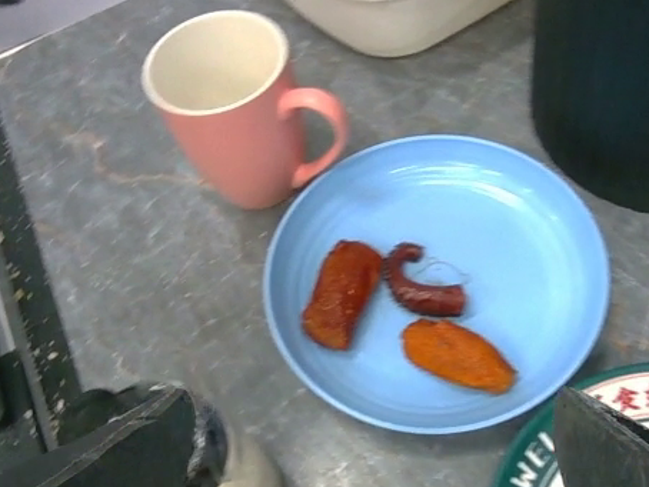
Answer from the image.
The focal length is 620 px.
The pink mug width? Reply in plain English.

About 80 mm, judging by the image.

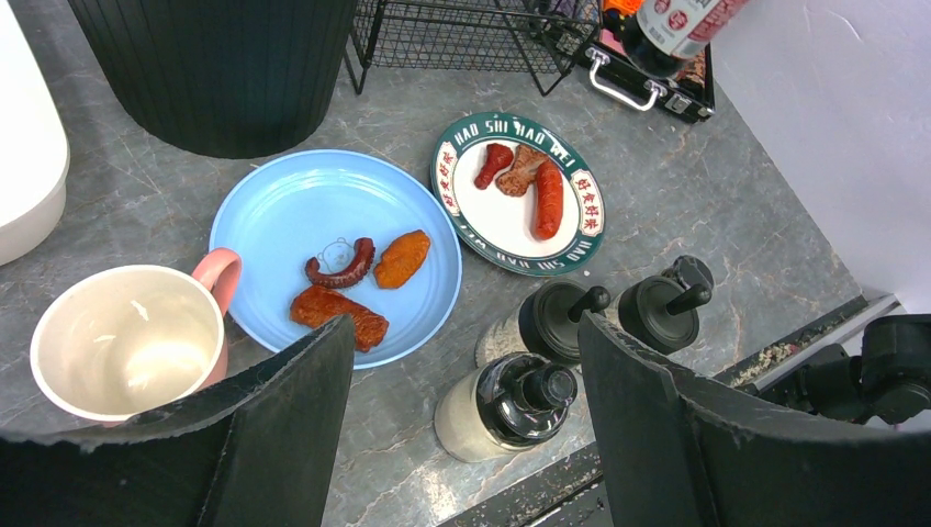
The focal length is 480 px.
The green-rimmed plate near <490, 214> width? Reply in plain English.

About 199 mm, judging by the image.

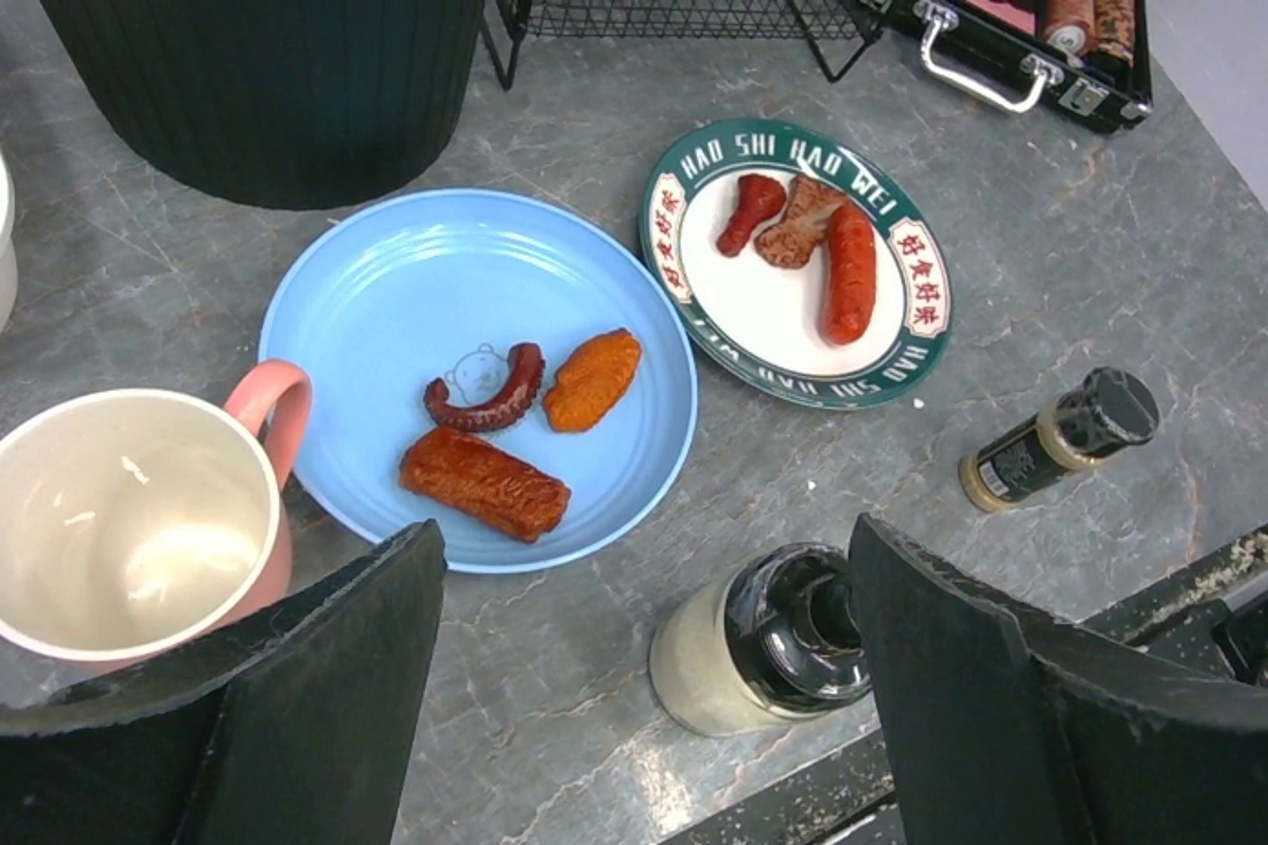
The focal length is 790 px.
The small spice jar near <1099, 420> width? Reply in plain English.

About 36 mm, judging by the image.

